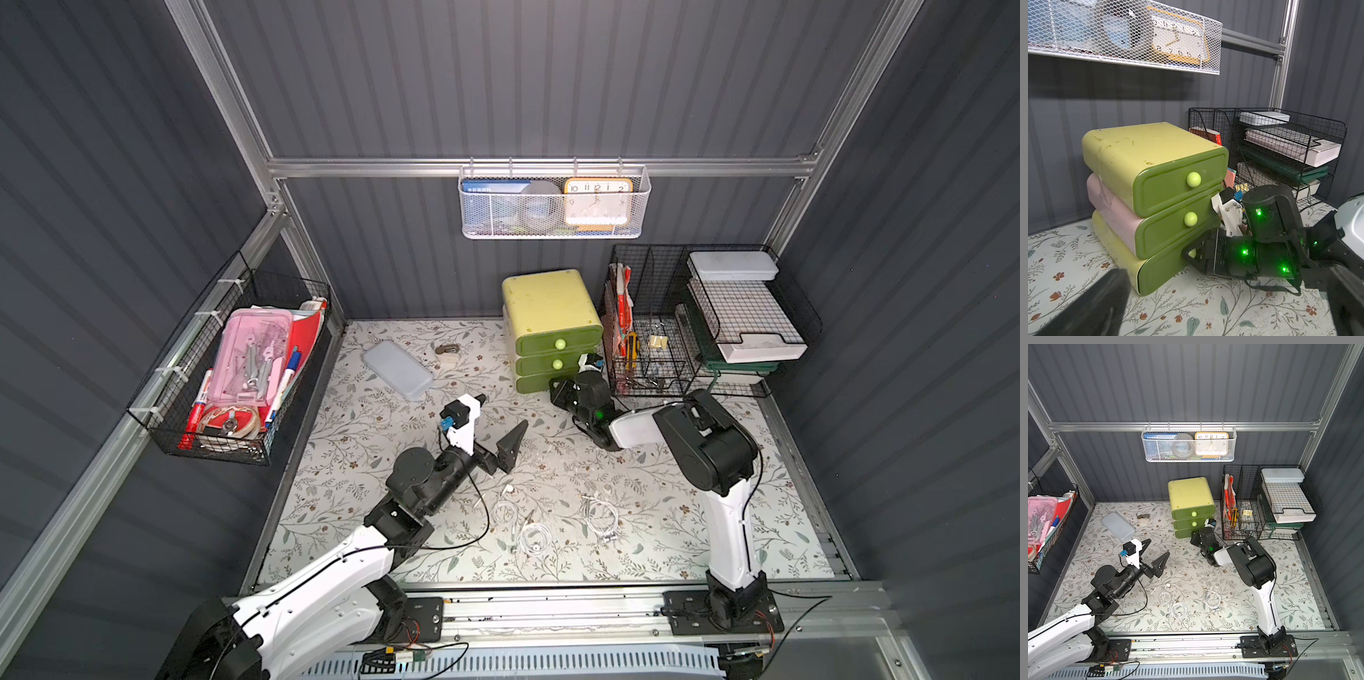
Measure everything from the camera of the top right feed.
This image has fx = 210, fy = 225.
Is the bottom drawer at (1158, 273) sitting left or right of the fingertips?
left
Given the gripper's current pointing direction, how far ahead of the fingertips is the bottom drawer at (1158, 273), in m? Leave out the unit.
0.178
